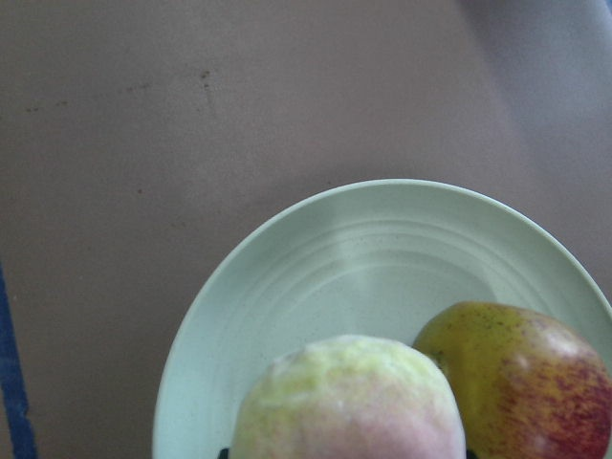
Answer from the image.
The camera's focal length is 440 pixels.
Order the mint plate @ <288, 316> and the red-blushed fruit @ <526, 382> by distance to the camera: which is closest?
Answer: the red-blushed fruit
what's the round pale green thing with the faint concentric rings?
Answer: a plate
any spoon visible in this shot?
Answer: no, no spoon
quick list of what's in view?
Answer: two fruits, pale plate, brownish surface, blue strip at left edge
